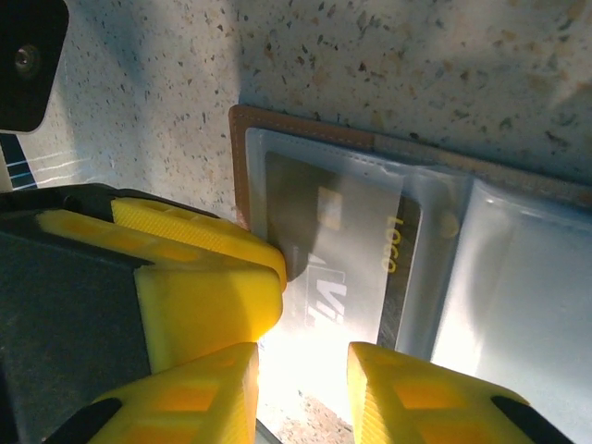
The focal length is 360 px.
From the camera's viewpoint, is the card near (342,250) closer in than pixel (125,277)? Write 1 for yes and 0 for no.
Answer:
0
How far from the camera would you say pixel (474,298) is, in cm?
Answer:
The camera is 8.4 cm from pixel (474,298).
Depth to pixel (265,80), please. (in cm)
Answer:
It's about 11.0 cm away.
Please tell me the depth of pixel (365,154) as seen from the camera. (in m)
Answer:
About 0.092 m from the camera.
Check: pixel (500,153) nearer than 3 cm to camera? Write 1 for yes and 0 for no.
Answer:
0
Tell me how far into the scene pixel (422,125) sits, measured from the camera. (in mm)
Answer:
Its depth is about 81 mm.
